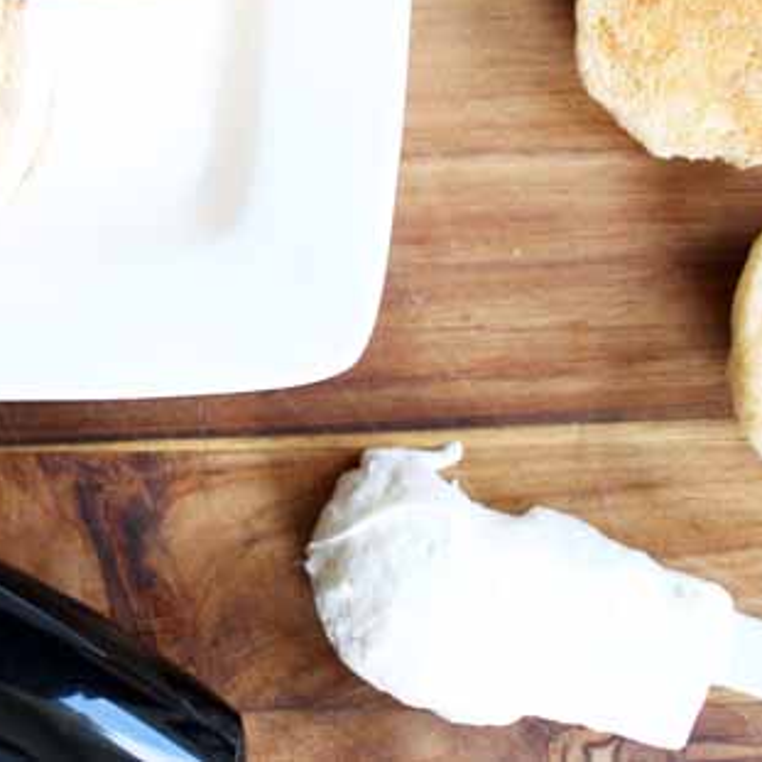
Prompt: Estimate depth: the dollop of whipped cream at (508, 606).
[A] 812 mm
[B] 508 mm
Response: B

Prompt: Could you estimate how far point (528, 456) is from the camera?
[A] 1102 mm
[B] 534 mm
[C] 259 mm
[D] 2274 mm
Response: B

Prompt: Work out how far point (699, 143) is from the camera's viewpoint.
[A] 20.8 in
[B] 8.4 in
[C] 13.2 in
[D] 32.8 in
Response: A

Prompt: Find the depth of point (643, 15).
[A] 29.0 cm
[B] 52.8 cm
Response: B

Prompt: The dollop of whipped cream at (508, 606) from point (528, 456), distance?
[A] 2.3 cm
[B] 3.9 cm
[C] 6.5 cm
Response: B

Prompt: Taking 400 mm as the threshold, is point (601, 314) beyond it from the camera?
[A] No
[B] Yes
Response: B

